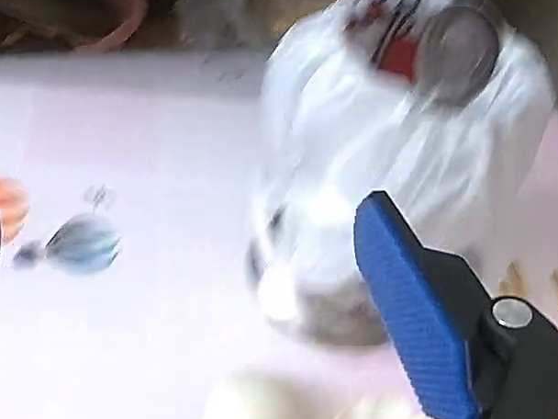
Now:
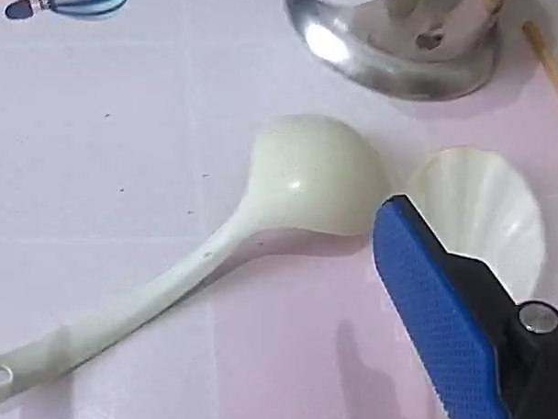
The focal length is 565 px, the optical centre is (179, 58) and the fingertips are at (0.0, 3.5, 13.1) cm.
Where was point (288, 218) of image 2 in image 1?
out of view
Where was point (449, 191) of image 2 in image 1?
out of view
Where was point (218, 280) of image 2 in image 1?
out of view
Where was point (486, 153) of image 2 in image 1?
[394, 401]
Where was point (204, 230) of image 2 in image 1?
out of view
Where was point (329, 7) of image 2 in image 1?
[279, 272]
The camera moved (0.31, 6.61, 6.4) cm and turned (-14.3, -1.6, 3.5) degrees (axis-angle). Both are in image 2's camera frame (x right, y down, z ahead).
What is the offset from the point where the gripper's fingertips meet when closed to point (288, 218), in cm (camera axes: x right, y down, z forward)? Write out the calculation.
In image 1: out of view, so can't triangulate
Depth by eye ≈ 17.8 cm
Right of the camera ≈ 3.6 cm
Down from the camera ≈ 5.3 cm
Offset = (right, down, depth) − fingertips = (3.6, 5.3, 17.8) − (0.0, 3.5, 13.1) = (3.6, 1.8, 4.7) cm
Is that point where the fingertips would close? no
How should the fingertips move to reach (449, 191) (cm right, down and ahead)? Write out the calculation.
In image 1: out of view, so can't triangulate
Depth by eye ≈ 19.7 cm
Right of the camera ≈ 10.5 cm
Down from the camera ≈ 5.2 cm
Offset = (right, down, depth) − fingertips = (10.5, 5.2, 19.7) − (0.0, 3.5, 13.1) = (10.5, 1.7, 6.6) cm
Is that point where the fingertips would close? no
